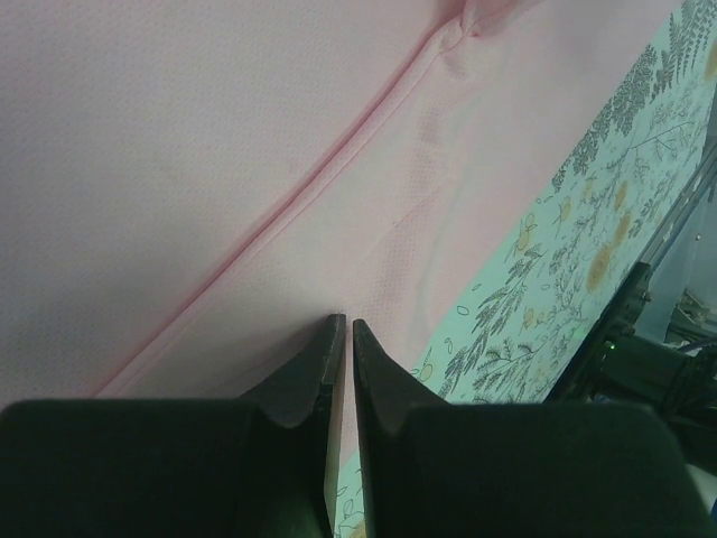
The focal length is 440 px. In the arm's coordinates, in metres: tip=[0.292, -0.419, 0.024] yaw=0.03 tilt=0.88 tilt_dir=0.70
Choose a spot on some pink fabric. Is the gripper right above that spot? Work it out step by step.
Pink fabric: at (163, 142)
Spot straight below the gripper: (343, 325)
Gap right in the picture: about -0.051 m
Gap up in the picture: about 0.063 m
Picture right, in the arm's axes = (cos(yaw), sin(yaw)) = (cos(0.03), sin(0.03)) = (1.000, 0.030)
Picture up, in the arm's axes = (-sin(yaw), cos(yaw)) = (-0.030, 1.000)
Move = gap right * picture right + gap up * picture up = -0.051 * (1.000, 0.030) + 0.063 * (-0.030, 1.000) = (-0.053, 0.061) m
Target = tip + move = (0.292, -0.419) + (-0.053, 0.061) = (0.239, -0.358) m
Distance to move = sqrt((-0.053)^2 + 0.061^2) = 0.081 m
Lined up (within 0.02 m)? 0.081 >= 0.02, so no
